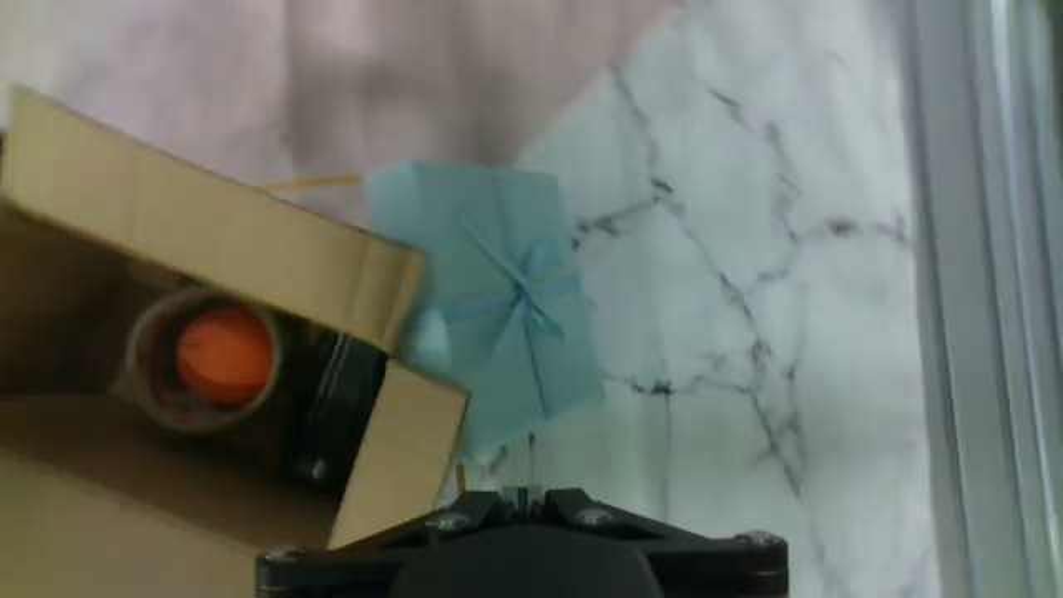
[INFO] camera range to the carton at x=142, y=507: 35.8 cm
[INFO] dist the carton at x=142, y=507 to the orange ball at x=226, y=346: 10.9 cm
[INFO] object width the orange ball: 5.4 cm
